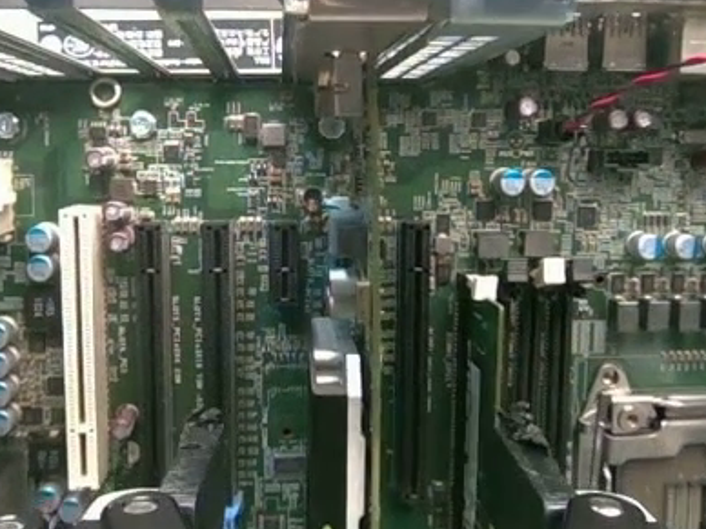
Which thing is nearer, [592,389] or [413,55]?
[413,55]

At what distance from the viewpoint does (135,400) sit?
9.03 inches

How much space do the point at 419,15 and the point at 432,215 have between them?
0.386ft

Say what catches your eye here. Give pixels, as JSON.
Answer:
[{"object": "gpu", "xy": [337, 471]}]

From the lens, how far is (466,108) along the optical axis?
226mm

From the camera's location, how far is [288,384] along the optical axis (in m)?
0.234

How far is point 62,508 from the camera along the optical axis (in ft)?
0.740

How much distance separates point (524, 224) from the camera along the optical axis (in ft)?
0.764

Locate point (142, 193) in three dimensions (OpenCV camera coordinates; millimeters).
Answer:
(-65, -22, 220)

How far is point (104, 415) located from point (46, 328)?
0.108 ft

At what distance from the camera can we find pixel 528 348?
0.237 metres

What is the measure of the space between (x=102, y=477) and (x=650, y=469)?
0.179 metres

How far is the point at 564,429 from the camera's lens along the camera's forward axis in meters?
0.242

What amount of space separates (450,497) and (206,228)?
4.72 inches

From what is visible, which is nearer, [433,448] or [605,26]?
[605,26]

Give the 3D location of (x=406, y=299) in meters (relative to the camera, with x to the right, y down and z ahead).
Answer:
(0.017, 0.011, 0.227)

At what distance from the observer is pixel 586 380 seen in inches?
9.60

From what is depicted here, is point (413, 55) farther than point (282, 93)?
No
